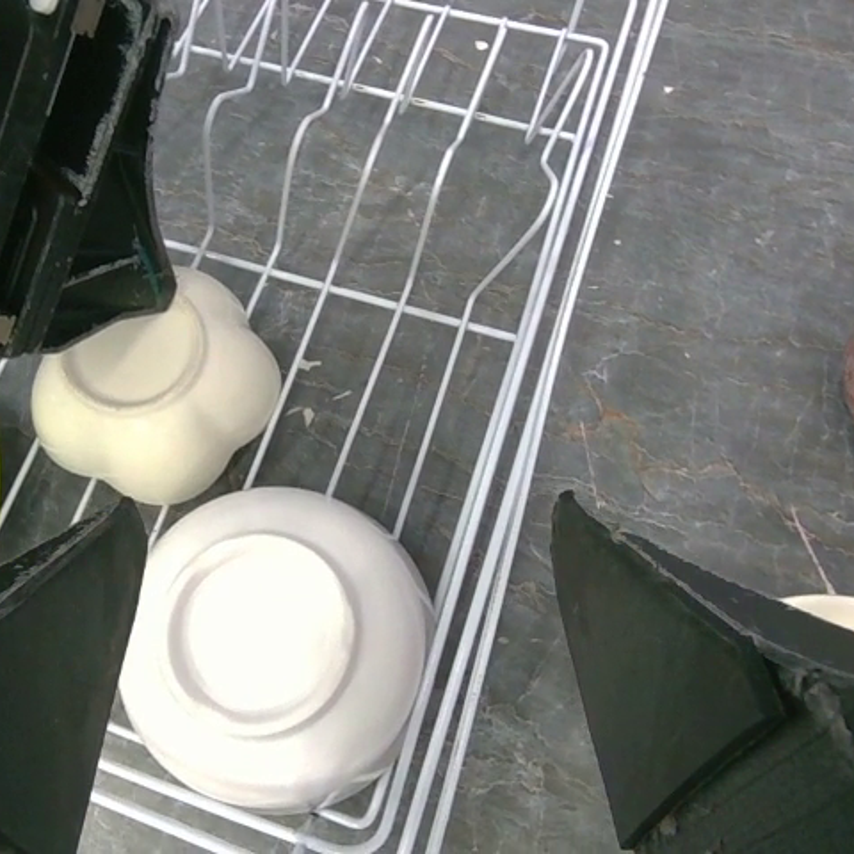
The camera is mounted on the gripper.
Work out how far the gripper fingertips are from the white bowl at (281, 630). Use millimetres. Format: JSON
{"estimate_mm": 90}

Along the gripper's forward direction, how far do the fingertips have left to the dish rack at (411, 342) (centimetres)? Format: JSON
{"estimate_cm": 16.6}

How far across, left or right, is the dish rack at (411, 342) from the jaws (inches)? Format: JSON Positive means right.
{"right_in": 1.1}

